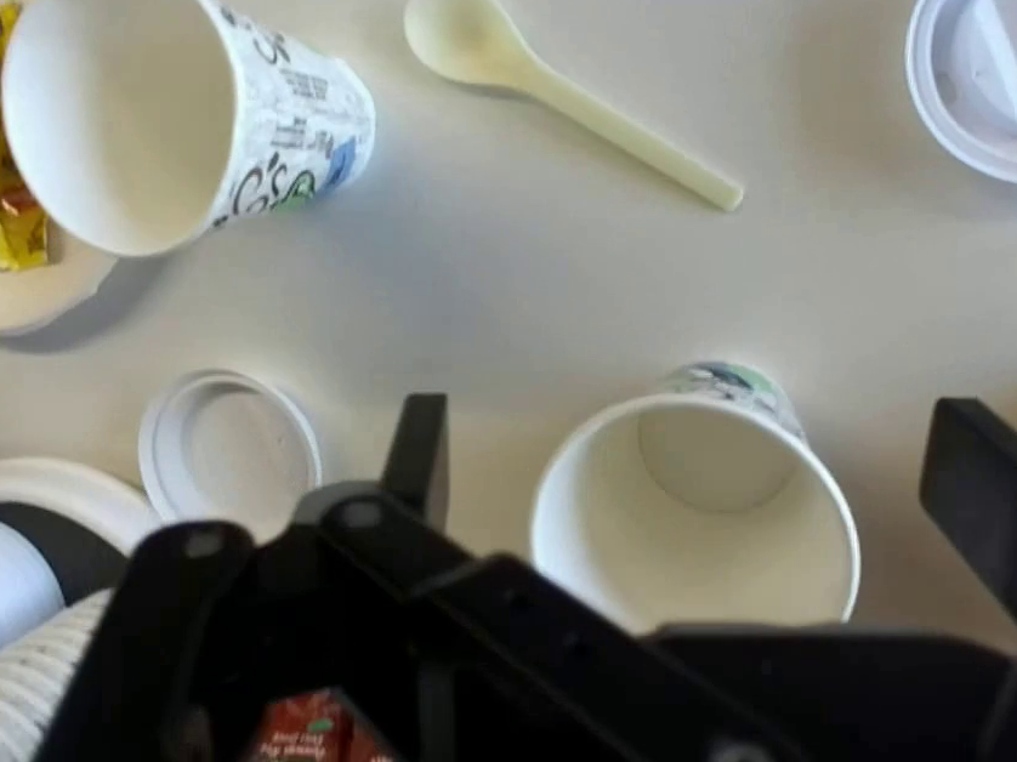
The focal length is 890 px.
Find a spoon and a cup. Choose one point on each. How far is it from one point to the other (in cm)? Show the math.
Spoon: at (464, 35), depth ≈ 35.0 cm
Cup: at (188, 123), depth ≈ 30.5 cm
Difference across the image ≈ 10.2 cm
Depth difference = 35.0 − 30.5 = 4.5 cm
Straight-line distance = √(difference across the image² + depth difference²) = √(10.2² + 4.5²) = 11.1 cm
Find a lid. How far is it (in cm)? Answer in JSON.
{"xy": [226, 438], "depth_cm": 41.7}
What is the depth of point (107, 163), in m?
0.302
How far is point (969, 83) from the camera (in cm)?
30.0
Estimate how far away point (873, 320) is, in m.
0.325
